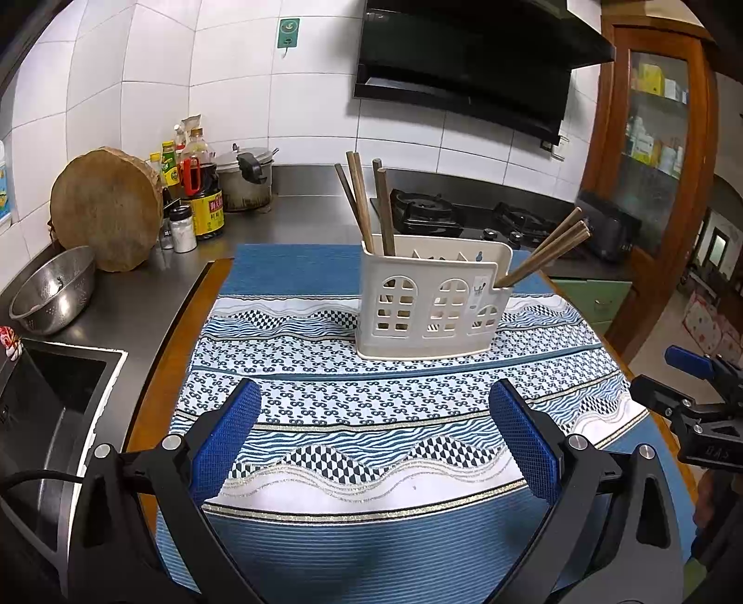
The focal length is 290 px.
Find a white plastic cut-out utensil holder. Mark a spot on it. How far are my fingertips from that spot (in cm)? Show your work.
Where the fingertips would meet: pixel (374, 375), depth ≈ 13.1 cm
White plastic cut-out utensil holder: pixel (432, 300), depth ≈ 31.1 cm
Forward = object depth - fingertip depth = 31.1 - 13.1 = 18.0 cm
Right of the fingertips ≈ 6.3 cm
Down from the fingertips ≈ -3.4 cm
Straight-line distance = √(forward² + right² + down²) = √(18.0² + 6.3² + (-3.4)²) = 19.4 cm
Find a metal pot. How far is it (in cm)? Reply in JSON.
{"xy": [244, 173], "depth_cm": 68.9}
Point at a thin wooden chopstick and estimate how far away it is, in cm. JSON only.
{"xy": [380, 174], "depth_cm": 20.7}
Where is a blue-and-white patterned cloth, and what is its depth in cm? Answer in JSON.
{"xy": [357, 445], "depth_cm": 26.0}
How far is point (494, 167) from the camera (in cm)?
105.4
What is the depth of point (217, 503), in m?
0.183
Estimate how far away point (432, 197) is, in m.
0.920
